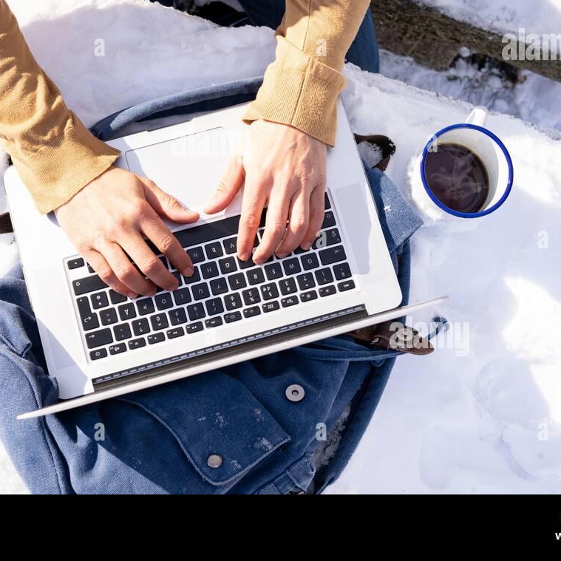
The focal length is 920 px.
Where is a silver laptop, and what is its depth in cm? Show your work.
Pixel: (218, 281)
Edge pixels: (37, 313), (380, 232)
Size in the image = √((380 - 37)² + (313 - 232)²) = 352 px
Actual size ≈ 34.8 cm
Depth = focal length · actual size / size in the image = 920 · 34.8 / 352 = 91.0 cm
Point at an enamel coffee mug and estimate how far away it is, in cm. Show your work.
Pixel: (463, 171)
Edge pixels: (432, 217), (487, 113)
Size in the image = √((487 - 432)² + (217 - 113)²) = 118 px
Actual size ≈ 12.0 cm
Depth = focal length · actual size / size in the image = 920 · 12.0 / 118 = 93.6 cm
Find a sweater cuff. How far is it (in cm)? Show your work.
Pixel: (298, 93)
Edge pixels: (269, 65), (335, 129)
Size in the image = √((335 - 269)² + (129 - 65)²) = 92 px
Actual size ≈ 9.1 cm
Depth = focal length · actual size / size in the image = 920 · 9.1 / 92 = 91.0 cm
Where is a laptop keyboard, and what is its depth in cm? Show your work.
Pixel: (210, 288)
Edge pixels: (80, 320), (345, 253)
Size in the image = √((345 - 80)² + (320 - 253)²) = 273 px
Actual size ≈ 26.9 cm
Depth = focal length · actual size / size in the image = 920 · 26.9 / 273 = 90.7 cm
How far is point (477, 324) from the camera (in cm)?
100.5
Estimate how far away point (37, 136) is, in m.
0.90
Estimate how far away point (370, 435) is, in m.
1.00
